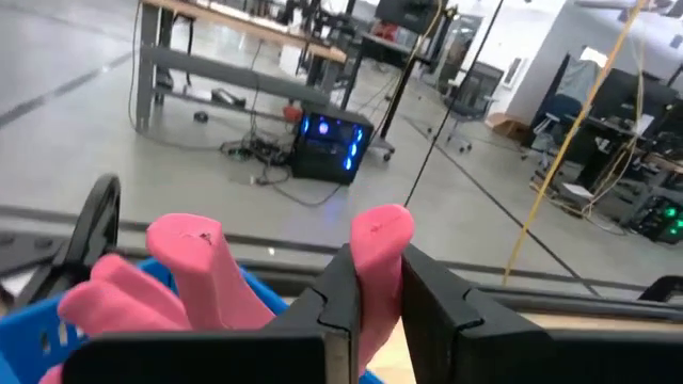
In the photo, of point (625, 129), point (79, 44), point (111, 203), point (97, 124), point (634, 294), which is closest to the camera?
point (111, 203)

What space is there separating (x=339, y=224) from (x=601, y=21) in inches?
219.78

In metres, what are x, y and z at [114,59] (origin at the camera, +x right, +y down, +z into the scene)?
(-2.153, -1.279, 3.209)

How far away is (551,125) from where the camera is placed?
5210mm

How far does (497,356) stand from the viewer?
0.047m

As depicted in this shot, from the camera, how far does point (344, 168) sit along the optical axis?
2.492 metres

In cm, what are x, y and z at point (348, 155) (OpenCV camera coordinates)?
(3.0, -28.6, 245.9)

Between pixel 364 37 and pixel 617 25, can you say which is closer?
pixel 364 37

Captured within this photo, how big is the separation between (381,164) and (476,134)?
303.8 cm

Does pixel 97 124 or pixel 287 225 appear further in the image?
pixel 97 124

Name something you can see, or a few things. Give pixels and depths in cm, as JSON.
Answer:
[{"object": "pink-handled scissors", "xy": [380, 245], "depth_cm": 8.9}]

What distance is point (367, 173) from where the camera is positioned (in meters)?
2.835

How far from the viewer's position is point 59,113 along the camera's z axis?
80.70 inches

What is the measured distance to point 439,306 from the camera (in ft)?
0.221

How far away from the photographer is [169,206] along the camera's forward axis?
66.02 inches

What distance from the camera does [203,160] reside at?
2.158 m

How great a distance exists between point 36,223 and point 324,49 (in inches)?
69.52

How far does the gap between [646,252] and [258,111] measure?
3.912m
